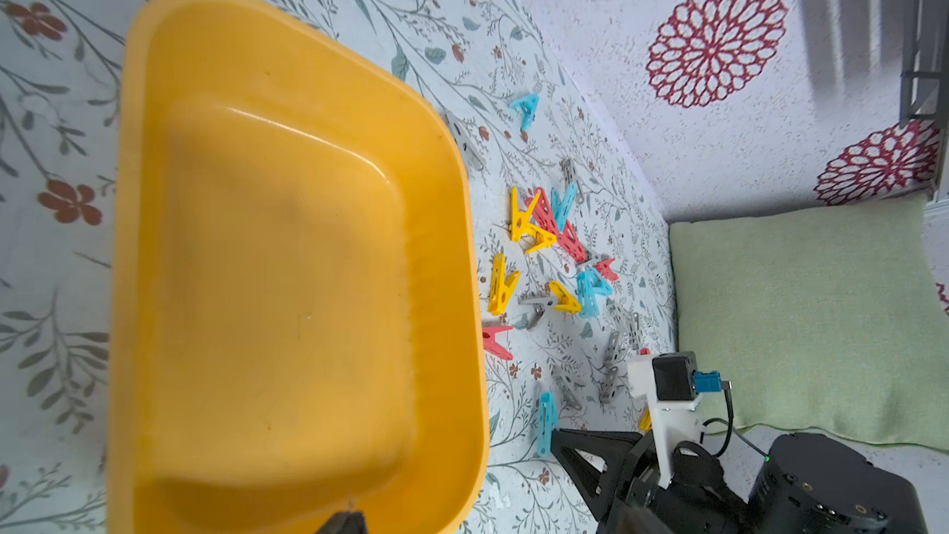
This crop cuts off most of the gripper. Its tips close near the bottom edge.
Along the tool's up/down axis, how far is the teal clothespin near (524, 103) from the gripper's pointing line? 108mm up.
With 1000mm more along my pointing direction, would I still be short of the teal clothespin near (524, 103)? No.
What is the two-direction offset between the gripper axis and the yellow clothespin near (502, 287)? 2mm right; 38mm down.
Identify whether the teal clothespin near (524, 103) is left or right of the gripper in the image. Right.
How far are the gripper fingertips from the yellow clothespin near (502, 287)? 257mm.
